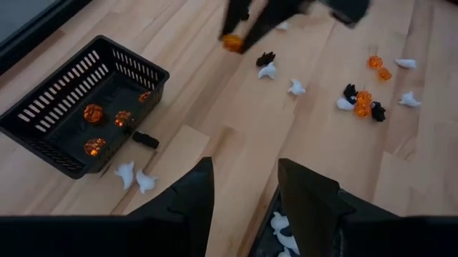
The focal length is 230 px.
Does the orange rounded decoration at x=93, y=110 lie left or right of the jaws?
left

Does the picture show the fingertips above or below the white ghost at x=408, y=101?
below

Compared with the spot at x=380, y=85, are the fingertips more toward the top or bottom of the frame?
bottom

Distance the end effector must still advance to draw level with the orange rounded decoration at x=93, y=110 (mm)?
roughly 192 mm

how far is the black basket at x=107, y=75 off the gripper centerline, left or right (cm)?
left 18.7 cm

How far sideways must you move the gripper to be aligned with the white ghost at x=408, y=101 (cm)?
right 27.9 cm

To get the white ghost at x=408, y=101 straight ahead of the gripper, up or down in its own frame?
down

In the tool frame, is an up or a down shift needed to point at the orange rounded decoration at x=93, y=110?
down

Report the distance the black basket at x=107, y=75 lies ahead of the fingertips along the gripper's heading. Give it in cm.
roughly 24.0 cm

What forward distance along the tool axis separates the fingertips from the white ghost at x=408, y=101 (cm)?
roughly 27.3 cm

